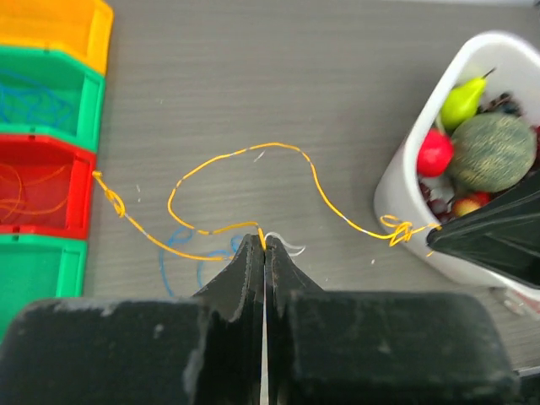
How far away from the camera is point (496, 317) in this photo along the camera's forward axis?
20.53 inches

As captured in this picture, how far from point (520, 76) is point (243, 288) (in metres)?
0.62

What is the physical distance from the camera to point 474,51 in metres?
0.47

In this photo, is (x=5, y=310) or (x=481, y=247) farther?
(x=5, y=310)

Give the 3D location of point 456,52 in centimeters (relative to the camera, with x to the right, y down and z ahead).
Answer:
(37.0, -30.3, 65.4)

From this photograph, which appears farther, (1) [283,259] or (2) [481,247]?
(2) [481,247]

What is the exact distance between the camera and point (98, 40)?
48.1cm

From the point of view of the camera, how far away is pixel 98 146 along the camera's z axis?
482mm

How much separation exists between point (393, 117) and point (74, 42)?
0.54m

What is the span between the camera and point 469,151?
48.4cm

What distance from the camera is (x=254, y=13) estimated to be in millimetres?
592

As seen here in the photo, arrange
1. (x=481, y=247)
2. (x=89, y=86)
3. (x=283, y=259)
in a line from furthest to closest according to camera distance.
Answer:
(x=89, y=86), (x=481, y=247), (x=283, y=259)

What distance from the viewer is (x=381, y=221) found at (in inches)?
19.92

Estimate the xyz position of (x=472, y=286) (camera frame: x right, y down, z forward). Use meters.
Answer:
(0.325, 0.132, 0.529)

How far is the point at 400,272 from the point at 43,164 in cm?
54.3

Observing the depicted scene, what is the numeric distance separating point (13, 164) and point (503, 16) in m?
0.96

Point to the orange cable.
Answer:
(278, 146)

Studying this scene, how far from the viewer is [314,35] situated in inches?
23.72
